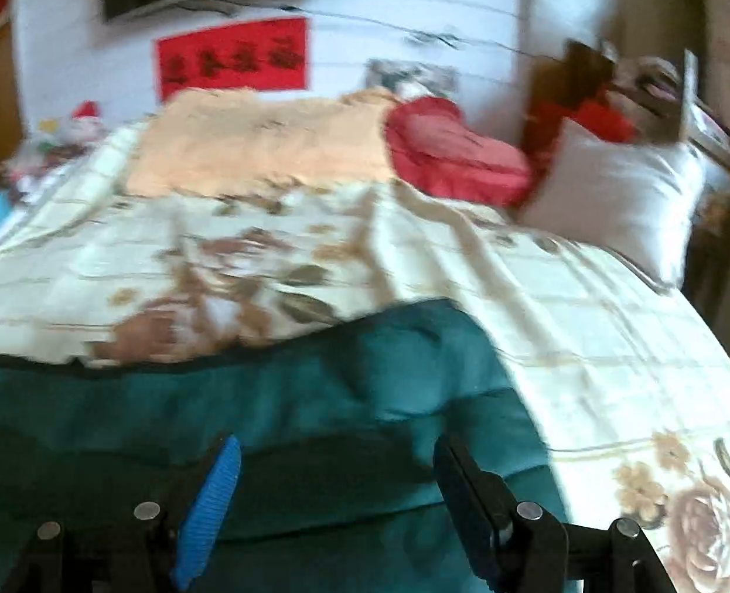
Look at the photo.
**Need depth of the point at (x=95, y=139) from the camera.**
82.9 centimetres

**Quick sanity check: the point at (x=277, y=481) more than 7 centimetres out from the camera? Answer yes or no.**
yes

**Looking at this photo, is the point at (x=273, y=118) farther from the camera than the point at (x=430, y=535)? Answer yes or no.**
yes

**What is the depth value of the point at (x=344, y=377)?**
15.1 centimetres

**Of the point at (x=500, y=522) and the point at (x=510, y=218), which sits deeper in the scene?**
the point at (x=510, y=218)

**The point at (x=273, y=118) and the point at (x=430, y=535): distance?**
88.6 centimetres

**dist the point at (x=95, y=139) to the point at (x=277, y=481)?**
122.3 centimetres

